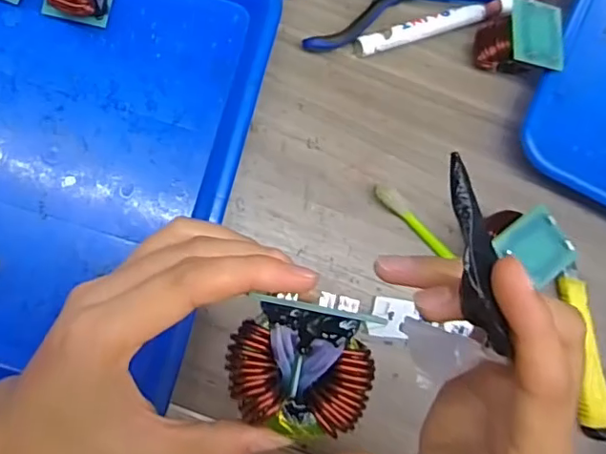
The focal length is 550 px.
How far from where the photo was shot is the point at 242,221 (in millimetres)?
387

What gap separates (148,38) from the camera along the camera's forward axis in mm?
376

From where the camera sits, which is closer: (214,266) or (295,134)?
(214,266)

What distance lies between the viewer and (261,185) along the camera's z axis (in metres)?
0.39

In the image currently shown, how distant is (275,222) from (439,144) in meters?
0.14

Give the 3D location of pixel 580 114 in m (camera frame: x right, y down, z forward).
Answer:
(0.204, -0.087, 0.454)

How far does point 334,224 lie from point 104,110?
0.18 m

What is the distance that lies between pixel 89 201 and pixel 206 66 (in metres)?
0.13

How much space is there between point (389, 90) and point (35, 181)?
0.877ft

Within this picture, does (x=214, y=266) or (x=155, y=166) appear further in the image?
(x=155, y=166)

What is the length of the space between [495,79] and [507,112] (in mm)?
26

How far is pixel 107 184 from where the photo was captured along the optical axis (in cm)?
36.3

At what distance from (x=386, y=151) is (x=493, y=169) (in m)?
0.08

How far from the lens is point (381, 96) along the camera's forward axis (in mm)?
419

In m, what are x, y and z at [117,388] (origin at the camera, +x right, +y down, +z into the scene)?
(-0.062, 0.053, 0.177)

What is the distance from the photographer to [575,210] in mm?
447

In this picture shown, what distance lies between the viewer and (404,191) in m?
0.42

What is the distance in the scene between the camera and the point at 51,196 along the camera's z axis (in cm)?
35.2

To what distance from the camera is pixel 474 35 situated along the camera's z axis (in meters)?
0.43

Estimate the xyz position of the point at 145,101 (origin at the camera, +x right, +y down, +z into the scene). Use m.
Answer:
(-0.114, -0.090, 0.373)
